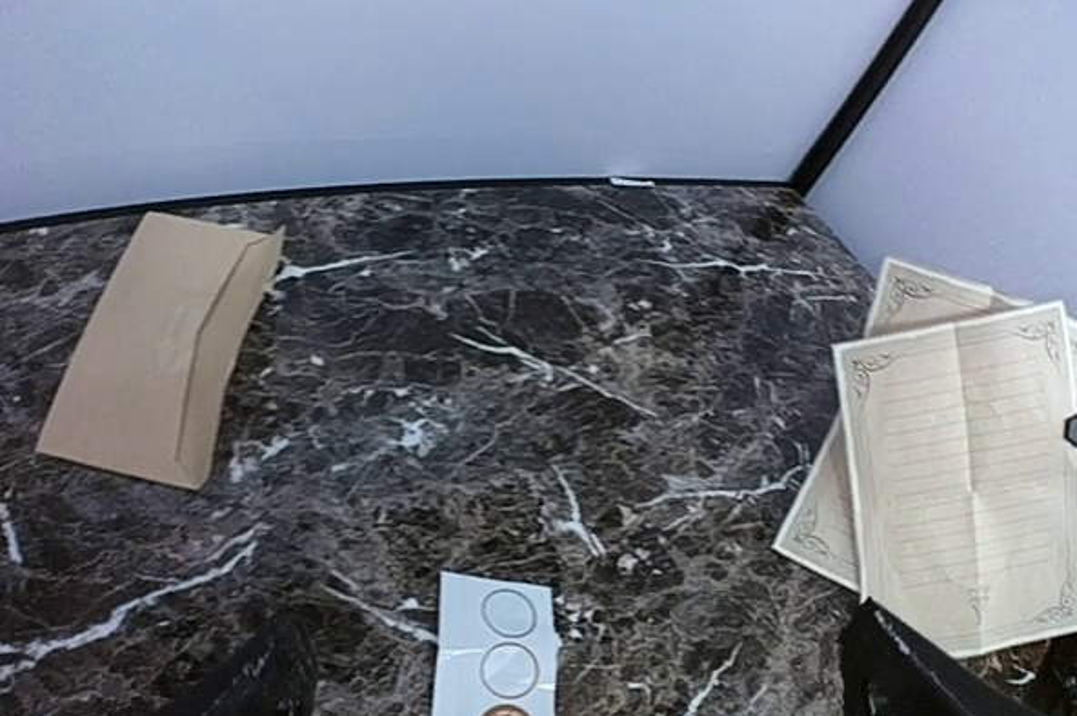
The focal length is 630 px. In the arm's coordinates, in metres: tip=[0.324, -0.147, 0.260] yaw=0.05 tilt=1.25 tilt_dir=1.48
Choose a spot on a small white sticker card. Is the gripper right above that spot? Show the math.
Small white sticker card: at (499, 642)
Spot straight below the gripper: below the image
Gap right in the image ≈ 0.054 m
Gap up in the image ≈ 0.074 m
Image right, in the arm's axes = (cos(yaw), sin(yaw)) = (cos(0.05), sin(0.05)) = (0.999, 0.050)
Image up, in the arm's axes = (-sin(yaw), cos(yaw)) = (-0.050, 0.999)
Move = gap right × image right + gap up × image up = 0.054 × (0.999, 0.050) + 0.074 × (-0.050, 0.999) = (0.050, 0.077) m
Goal = tip + move = (0.324, -0.147) + (0.050, 0.077) = (0.374, -0.070) m
Length of the move = √(0.050² + 0.077²) = 0.092 m
Lined up (within 0.02 m)? 0.092 ≥ 0.02, so no
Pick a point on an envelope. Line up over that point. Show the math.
Envelope: at (135, 411)
Spot straight below the gripper: below the image
Gap right in the image ≈ -0.186 m
Gap up in the image ≈ 0.161 m
Image right, in the arm's axes = (cos(yaw), sin(yaw)) = (cos(0.05), sin(0.05)) = (0.999, 0.050)
Image up, in the arm's axes = (-sin(yaw), cos(yaw)) = (-0.050, 0.999)
Move = gap right × image right + gap up × image up = -0.186 × (0.999, 0.050) + 0.161 × (-0.050, 0.999) = (-0.194, 0.152) m
Goal = tip + move = (0.324, -0.147) + (-0.194, 0.152) = (0.130, 0.005) m
Length of the move = √((-0.194)² + 0.152²) = 0.246 m
Lined up already (within 0.02 m)? 0.246 ≥ 0.02, so no
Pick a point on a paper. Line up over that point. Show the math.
Paper: at (965, 469)
Spot straight below the gripper: below the image
Gap right in the image ≈ 0.359 m
Gap up in the image ≈ 0.172 m
Image right, in the arm's axes = (cos(yaw), sin(yaw)) = (cos(0.05), sin(0.05)) = (0.999, 0.050)
Image up, in the arm's axes = (-sin(yaw), cos(yaw)) = (-0.050, 0.999)
Move = gap right × image right + gap up × image up = 0.359 × (0.999, 0.050) + 0.172 × (-0.050, 0.999) = (0.350, 0.190) m
Goal = tip + move = (0.324, -0.147) + (0.350, 0.190) = (0.674, 0.043) m
Length of the move = √(0.350² + 0.190²) = 0.398 m
Lined up already (within 0.02 m)? 0.398 ≥ 0.02, so no
